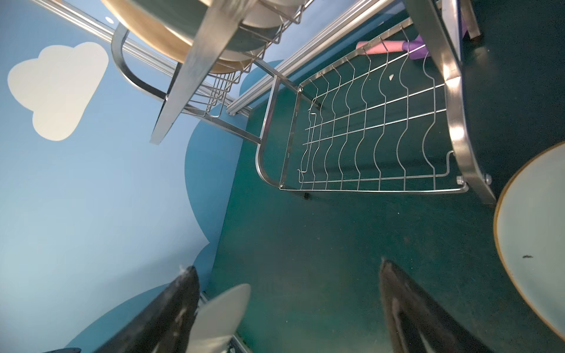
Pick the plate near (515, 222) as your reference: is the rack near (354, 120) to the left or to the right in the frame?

left

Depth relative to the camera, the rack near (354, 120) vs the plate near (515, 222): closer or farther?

farther

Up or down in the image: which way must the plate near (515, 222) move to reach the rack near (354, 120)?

up

